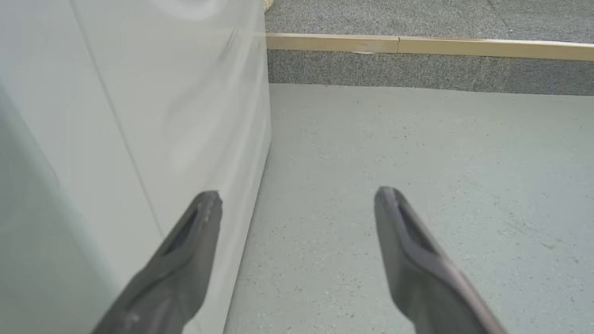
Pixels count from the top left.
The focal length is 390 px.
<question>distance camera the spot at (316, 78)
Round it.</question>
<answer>roughly 86 cm</answer>
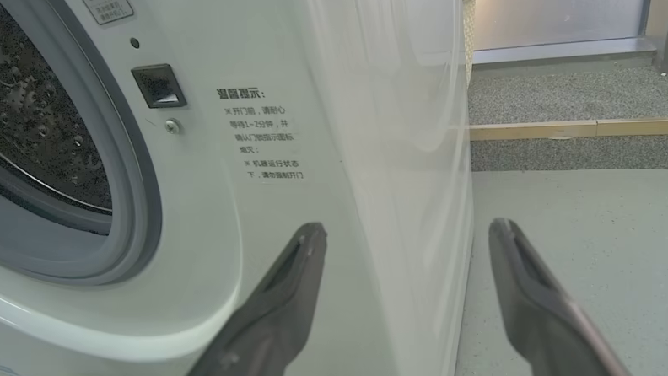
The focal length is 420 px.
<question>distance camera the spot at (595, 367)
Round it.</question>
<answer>roughly 6 cm</answer>
